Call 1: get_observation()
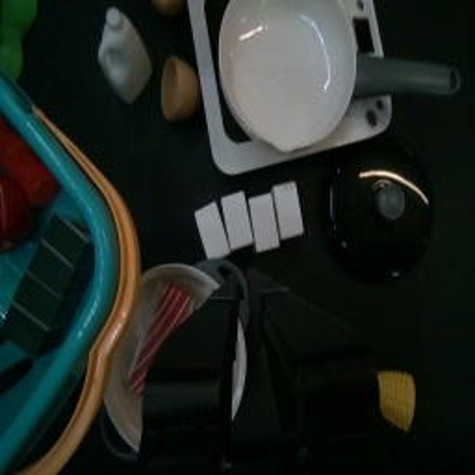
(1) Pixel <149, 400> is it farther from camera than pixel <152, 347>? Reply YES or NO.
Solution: NO
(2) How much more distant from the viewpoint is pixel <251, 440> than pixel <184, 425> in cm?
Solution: 20 cm
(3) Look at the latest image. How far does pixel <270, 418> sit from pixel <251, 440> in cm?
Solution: 2 cm
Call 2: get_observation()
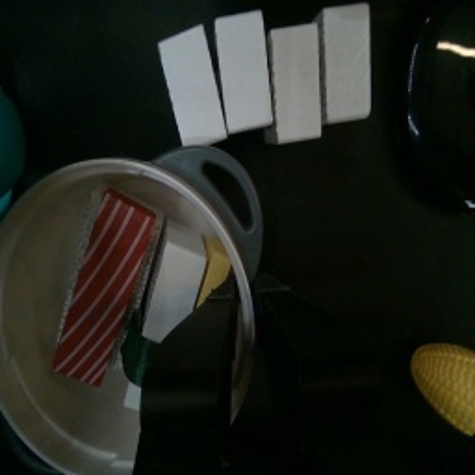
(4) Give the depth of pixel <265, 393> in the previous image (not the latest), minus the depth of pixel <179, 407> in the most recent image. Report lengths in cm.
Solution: 20 cm
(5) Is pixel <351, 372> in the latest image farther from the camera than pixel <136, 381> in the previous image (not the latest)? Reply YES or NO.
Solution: NO
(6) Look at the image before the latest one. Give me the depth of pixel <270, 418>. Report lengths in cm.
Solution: 27 cm
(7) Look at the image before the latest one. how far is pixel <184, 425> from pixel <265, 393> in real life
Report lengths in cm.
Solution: 21 cm
